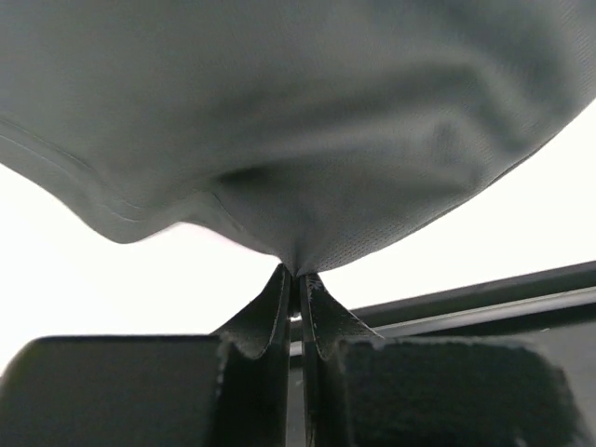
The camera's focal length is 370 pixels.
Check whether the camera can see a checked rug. no
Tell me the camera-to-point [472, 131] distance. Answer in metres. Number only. 0.127
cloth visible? yes
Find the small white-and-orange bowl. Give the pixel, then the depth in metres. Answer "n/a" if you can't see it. n/a
